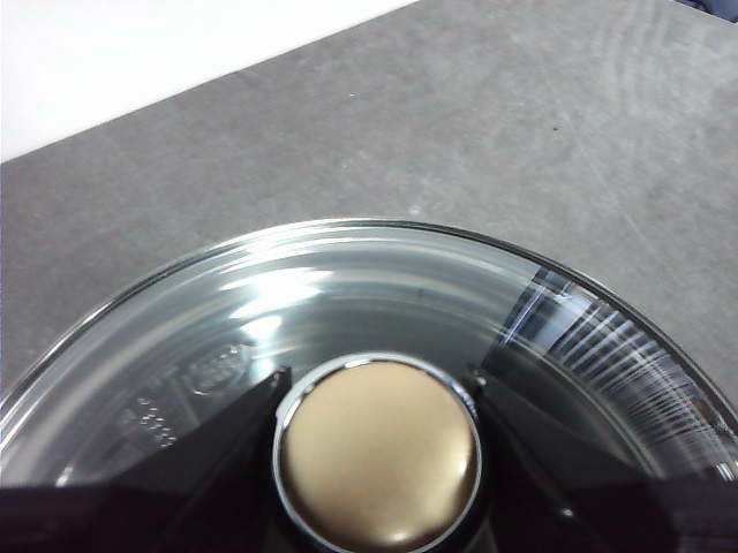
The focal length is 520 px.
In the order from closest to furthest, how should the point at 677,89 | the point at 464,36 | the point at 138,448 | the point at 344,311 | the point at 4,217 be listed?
the point at 138,448 < the point at 344,311 < the point at 4,217 < the point at 677,89 < the point at 464,36

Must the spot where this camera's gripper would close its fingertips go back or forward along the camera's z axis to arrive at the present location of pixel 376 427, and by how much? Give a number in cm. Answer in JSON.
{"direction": "back", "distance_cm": 3.6}

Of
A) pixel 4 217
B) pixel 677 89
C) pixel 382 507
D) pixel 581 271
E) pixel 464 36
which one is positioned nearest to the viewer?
pixel 382 507

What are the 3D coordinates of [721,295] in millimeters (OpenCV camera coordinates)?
(256, 14, 393)

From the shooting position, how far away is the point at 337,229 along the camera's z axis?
18.9 cm

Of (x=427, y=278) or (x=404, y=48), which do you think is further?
(x=404, y=48)

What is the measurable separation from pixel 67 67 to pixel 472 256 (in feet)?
1.491

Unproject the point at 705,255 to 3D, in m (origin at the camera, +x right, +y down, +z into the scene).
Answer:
(0.260, -0.017, 0.418)

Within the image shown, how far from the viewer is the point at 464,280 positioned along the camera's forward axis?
0.181 meters

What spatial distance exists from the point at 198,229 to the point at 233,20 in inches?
10.28

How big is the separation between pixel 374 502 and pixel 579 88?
584mm

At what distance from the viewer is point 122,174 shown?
46.8 centimetres

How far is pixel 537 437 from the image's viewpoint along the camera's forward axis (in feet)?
0.304

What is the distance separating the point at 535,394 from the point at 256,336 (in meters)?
0.094

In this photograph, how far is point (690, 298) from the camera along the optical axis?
1.280 feet

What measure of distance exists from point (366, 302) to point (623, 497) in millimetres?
127

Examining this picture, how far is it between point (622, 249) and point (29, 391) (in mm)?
404

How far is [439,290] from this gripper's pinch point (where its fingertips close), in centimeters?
5.9

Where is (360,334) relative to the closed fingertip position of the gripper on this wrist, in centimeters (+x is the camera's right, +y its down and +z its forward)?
(-0.6, -0.7, 4.8)

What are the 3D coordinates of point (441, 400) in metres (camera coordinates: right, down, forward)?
(0.012, 0.024, 0.100)

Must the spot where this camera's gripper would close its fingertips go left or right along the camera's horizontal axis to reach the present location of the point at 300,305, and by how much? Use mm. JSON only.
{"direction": "left", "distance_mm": 27}

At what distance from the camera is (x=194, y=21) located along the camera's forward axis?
0.522 meters

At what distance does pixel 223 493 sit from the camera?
86mm

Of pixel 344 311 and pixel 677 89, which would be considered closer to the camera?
pixel 344 311

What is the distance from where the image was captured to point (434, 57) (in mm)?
611

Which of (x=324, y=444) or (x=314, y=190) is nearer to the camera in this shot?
(x=324, y=444)

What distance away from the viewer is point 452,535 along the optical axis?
0.290ft
